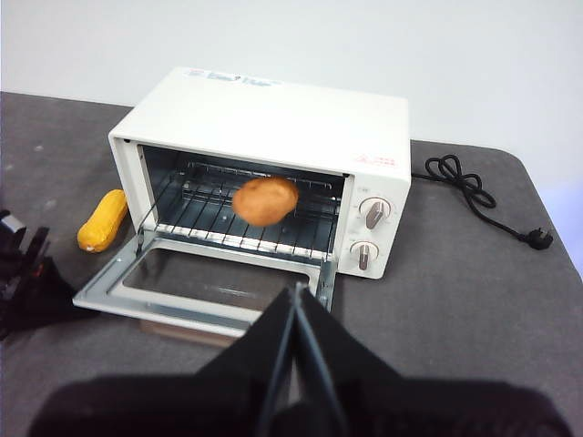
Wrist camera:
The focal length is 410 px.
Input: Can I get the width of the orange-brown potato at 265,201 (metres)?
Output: 0.086 m
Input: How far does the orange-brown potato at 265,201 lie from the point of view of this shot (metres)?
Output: 0.518 m
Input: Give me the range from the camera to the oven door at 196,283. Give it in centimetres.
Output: 57.8 cm
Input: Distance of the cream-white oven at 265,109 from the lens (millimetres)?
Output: 549 mm
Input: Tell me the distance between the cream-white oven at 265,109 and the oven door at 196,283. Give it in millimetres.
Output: 259 mm
